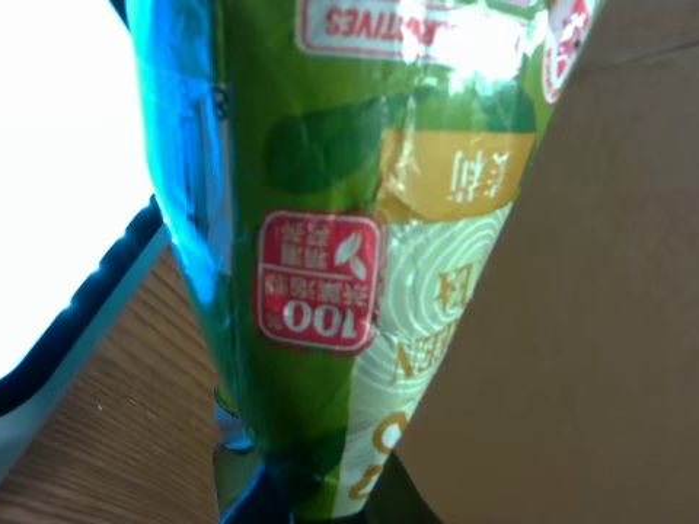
### Determine whether the spot at pixel [621, 408] is positioned at a distance of less than 80 centimeters from the camera.
Yes

### Estimate the camera's range to the spot at pixel [645, 354].
Depth: 31.5 centimeters.

### Let me know whether the spot at pixel [543, 456] is farther from the camera than 80 centimeters.
No

### How far does the camera sit from the spot at pixel [158, 417]?
20.4 centimeters.

### I'm checking: the spot at pixel [402, 494] further than 5 centimeters from the camera?
Yes

### Say the depth of the spot at pixel [417, 440].
Depth: 44.8 centimeters.

### I want to know how far the spot at pixel [561, 427] is from the camera.
It's about 40.2 centimeters away.

